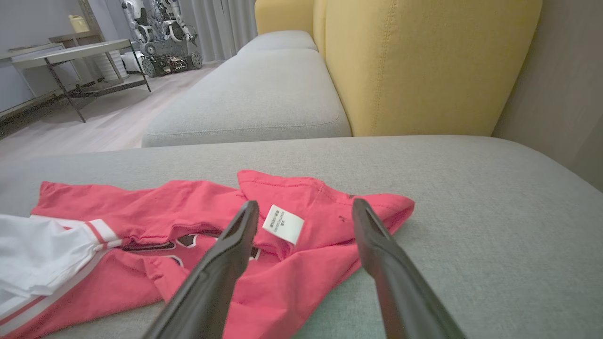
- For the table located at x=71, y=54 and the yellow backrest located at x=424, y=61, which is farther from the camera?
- The table.
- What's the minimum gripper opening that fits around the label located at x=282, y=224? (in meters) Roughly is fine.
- 0.03 meters.
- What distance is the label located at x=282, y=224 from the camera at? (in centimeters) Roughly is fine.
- 20 centimeters.
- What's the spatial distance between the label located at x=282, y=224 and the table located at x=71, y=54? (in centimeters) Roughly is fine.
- 225 centimeters.
